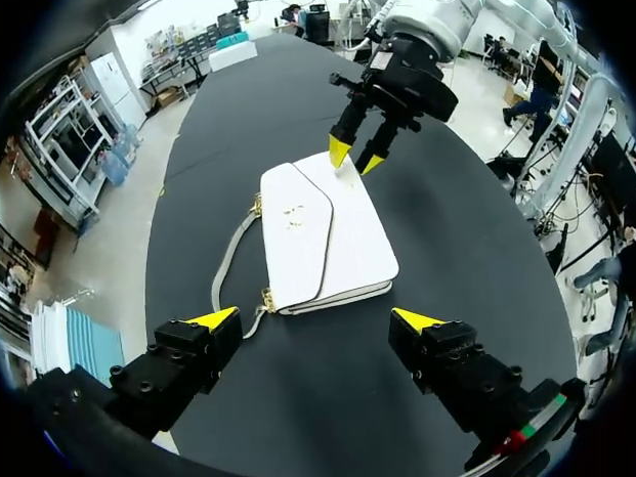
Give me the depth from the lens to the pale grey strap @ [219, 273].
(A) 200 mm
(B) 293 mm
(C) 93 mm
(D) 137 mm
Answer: (B)
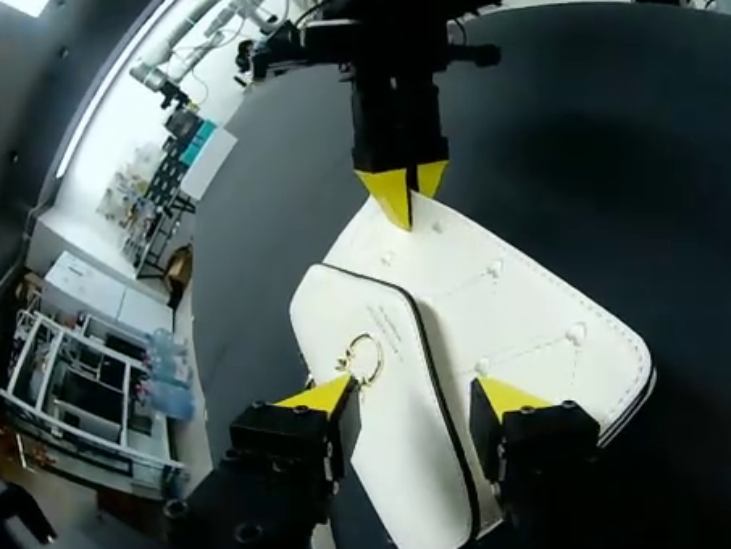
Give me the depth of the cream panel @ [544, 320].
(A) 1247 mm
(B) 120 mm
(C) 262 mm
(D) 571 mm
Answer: (B)
